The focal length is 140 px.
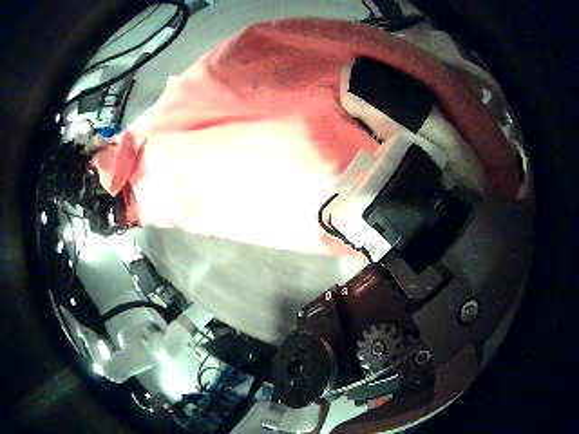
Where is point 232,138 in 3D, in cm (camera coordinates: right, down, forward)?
(-6.1, -8.9, 14.2)

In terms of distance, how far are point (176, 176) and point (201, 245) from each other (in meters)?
0.130

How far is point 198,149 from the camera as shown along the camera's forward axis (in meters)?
0.163

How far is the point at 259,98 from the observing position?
0.122m

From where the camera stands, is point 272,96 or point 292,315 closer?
point 272,96

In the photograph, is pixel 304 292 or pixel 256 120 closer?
pixel 256 120

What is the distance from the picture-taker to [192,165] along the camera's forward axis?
173 millimetres

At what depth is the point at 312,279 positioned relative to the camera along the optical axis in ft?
0.538

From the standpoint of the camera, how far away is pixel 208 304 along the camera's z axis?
0.292 metres

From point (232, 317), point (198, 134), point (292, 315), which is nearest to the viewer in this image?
point (198, 134)

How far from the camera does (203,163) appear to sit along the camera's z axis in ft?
0.544

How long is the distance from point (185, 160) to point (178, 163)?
2.3cm

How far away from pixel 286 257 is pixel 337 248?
0.210 ft

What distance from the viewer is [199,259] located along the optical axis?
23.9 centimetres

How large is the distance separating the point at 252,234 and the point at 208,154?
122 millimetres

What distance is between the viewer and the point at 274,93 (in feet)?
0.384

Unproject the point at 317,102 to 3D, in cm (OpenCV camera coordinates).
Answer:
(3.3, -11.0, 10.9)

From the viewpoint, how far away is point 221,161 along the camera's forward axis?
15.5 cm

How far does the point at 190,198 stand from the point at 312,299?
240 mm

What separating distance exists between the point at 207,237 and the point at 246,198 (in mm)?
120

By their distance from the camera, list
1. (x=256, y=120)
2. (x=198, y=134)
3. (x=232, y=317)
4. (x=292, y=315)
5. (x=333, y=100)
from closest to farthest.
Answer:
(x=333, y=100) < (x=256, y=120) < (x=198, y=134) < (x=292, y=315) < (x=232, y=317)

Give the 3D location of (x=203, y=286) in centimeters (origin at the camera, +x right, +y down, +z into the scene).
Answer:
(-19.2, 17.3, 26.9)

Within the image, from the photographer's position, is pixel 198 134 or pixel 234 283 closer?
pixel 198 134
